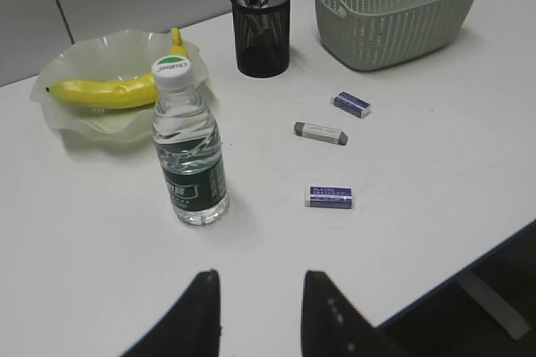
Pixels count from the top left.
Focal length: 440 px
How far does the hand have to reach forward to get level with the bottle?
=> 24.7 cm.
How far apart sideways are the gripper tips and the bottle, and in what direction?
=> Left by 5.4 cm.
